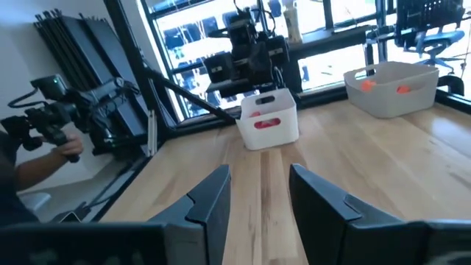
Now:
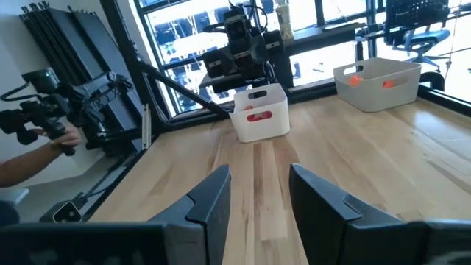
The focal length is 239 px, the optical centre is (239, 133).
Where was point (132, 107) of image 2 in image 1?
[141, 112]
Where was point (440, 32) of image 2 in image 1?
[454, 32]
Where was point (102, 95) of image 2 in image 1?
[110, 101]
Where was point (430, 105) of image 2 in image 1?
[449, 111]
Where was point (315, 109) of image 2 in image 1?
[325, 115]
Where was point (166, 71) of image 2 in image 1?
[174, 76]
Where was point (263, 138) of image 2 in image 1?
[271, 145]
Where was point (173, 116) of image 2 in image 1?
[179, 122]
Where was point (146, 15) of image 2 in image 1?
[154, 21]
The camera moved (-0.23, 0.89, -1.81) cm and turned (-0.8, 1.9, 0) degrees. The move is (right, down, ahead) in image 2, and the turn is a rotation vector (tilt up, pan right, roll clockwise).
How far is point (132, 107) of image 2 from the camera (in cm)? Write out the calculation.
Match in image 1: (141, 112)
Lens distortion: small
Without the rotation = (141, 112) rotated by (0.8, -1.9, 0) degrees = (131, 108)
Disparity in x = 131 - 132 = -1 px, too small to triangulate
Depth by eye ~ 262.3 cm
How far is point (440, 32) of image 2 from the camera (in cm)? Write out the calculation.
Match in image 1: (454, 32)
Lens distortion: small
Without the rotation = (454, 32) rotated by (0.8, -1.9, 0) degrees = (441, 31)
Disparity in x = 441 - 440 = 1 px, too small to triangulate
Depth by eye ~ 298.1 cm
